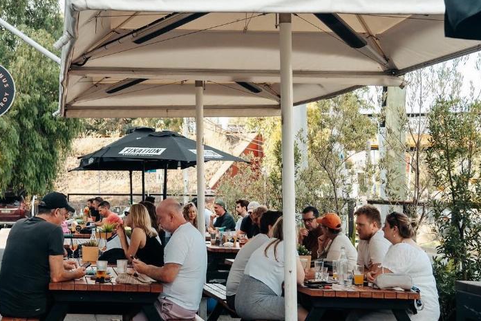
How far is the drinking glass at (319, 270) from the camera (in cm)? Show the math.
Edge pixels: (318, 260), (318, 280)
Actual span ~ 17.0 cm
Apparent span = 280 - 260 = 20 px
Focal length ~ 740 px
Depth = focal length * actual span / apparent span = 740 * 17.0 / 20 = 629.0 cm
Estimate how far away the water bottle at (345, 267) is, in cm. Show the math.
Edge pixels: (344, 246), (346, 284)
Actual span ~ 30.8 cm
Apparent span = sqrt((346 - 344)**2 + (284 - 246)**2) = 38 px
Depth = focal length * actual span / apparent span = 740 * 30.8 / 38 = 599.8 cm
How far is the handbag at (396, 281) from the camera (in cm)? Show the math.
Edge pixels: (374, 281), (412, 282)
Actual span ~ 29.2 cm
Apparent span = sqrt((412 - 374)**2 + (282 - 281)**2) = 38 px
Depth = focal length * actual span / apparent span = 740 * 29.2 / 38 = 568.6 cm
